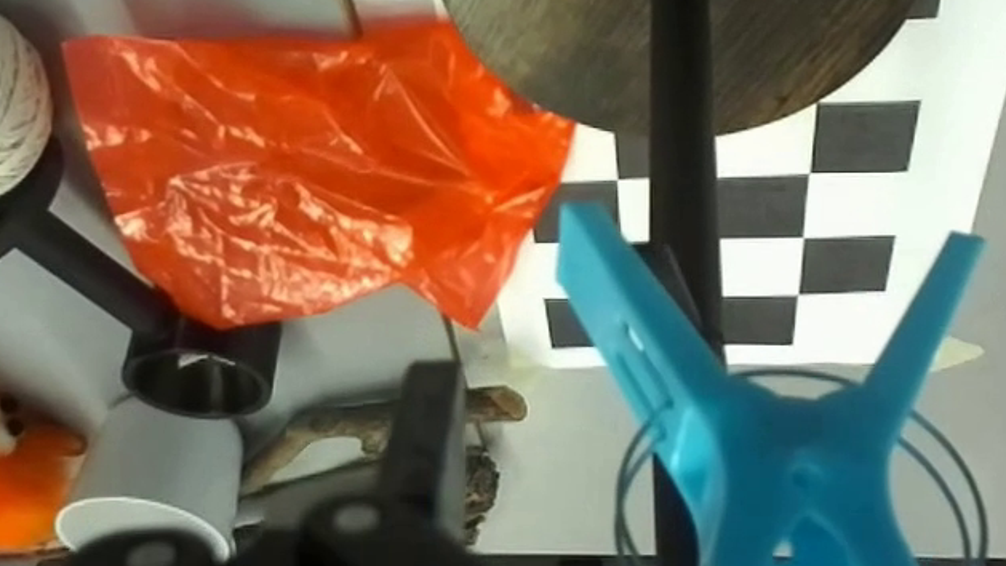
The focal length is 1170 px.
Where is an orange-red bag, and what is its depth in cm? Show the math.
Pixel: (325, 170)
Edge pixels: (104, 190), (561, 168)
Span in the image = √((561 - 104)² + (190 - 168)²) = 458 px
Real span ≈ 18.6 cm
Depth = focal length × real span / span in the image = 1170 × 18.6 / 458 = 47.5 cm
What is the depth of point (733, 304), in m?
0.561
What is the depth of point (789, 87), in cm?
43.6
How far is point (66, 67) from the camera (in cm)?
42.1
